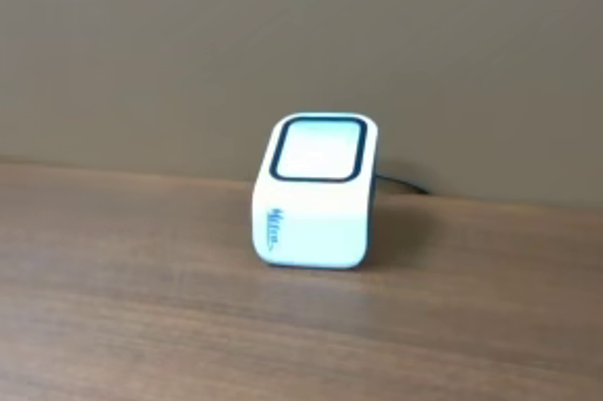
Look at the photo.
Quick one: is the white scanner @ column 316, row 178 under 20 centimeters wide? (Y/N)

Y.

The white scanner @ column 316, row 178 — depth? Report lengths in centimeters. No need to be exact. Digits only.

52

